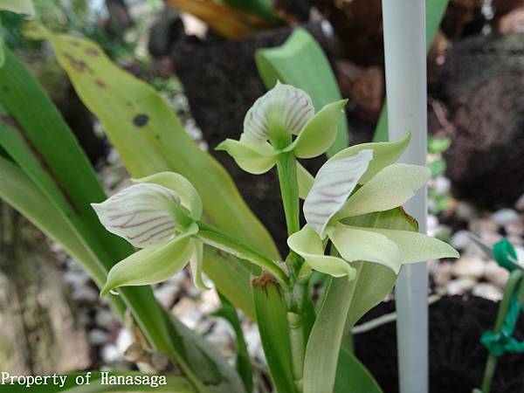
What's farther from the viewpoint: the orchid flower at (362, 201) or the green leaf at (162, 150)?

the green leaf

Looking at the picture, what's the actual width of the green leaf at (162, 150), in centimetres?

approx. 3.5 cm

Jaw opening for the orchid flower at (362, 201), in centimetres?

approx. 5.2 cm

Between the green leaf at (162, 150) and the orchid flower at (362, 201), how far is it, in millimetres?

approx. 136 mm

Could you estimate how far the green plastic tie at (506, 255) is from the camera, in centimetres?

approx. 31.1 cm

